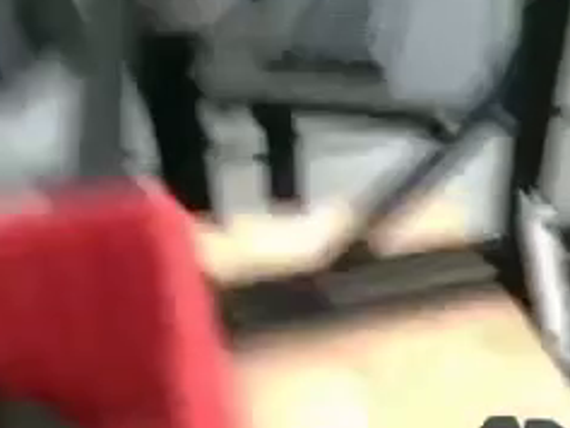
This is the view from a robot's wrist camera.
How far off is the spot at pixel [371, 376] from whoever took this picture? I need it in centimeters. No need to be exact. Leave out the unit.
67

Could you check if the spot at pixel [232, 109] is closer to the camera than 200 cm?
Yes

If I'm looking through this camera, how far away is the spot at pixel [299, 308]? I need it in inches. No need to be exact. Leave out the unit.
29

